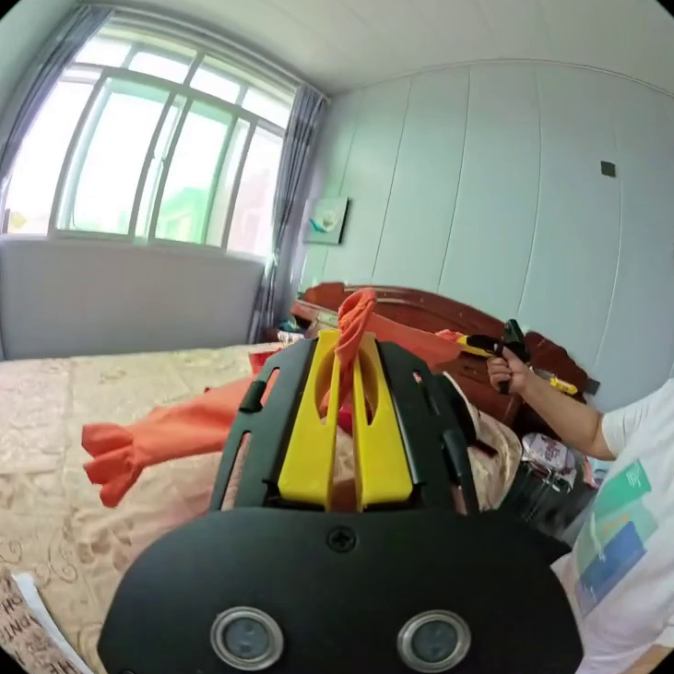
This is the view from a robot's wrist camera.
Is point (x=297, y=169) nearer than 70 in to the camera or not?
no
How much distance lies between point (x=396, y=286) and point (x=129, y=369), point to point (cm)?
207.2 cm
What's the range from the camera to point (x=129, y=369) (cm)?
124.6 cm
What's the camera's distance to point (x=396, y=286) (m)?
2.155 m
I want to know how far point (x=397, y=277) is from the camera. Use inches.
86.6 in
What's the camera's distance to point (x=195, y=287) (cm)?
237.5 cm
